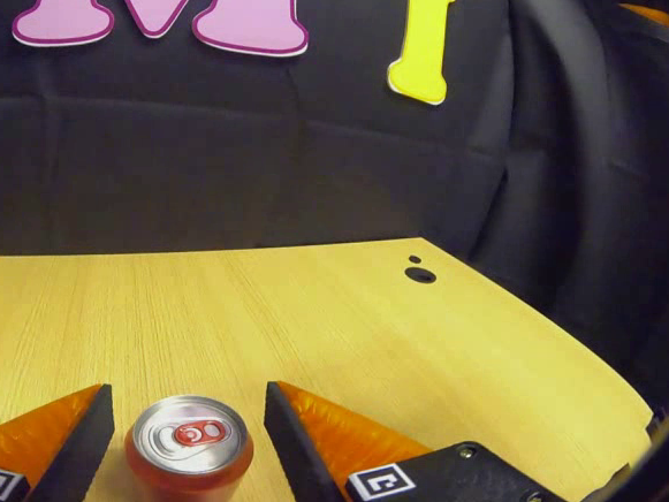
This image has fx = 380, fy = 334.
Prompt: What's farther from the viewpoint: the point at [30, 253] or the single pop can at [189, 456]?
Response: the point at [30, 253]

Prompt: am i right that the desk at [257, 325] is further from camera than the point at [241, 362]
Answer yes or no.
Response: yes

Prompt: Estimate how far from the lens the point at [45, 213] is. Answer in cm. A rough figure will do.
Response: ~36 cm

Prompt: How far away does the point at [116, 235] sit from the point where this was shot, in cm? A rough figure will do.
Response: ~44 cm

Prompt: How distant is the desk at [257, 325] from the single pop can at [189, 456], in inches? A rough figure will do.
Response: ~11 in

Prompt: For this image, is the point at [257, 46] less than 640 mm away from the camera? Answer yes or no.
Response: yes

